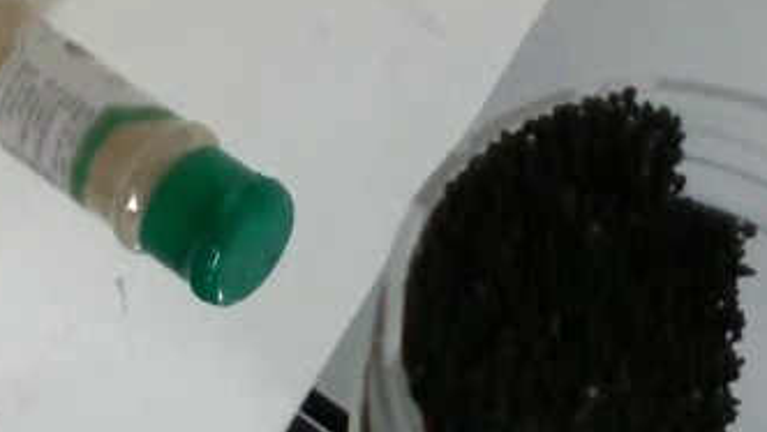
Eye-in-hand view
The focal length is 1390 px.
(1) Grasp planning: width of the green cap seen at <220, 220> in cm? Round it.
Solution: About 4 cm across.
